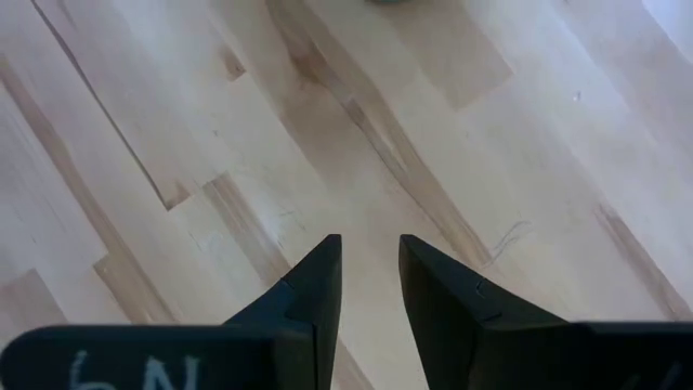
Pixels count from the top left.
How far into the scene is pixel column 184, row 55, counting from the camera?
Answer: About 219 millimeters from the camera.
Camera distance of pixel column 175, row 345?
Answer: Pixel column 175, row 345 sits about 34 millimeters away.
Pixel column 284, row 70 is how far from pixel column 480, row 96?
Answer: Estimated: 120 millimeters.
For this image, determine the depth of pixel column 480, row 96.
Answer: 212 millimeters, roughly.
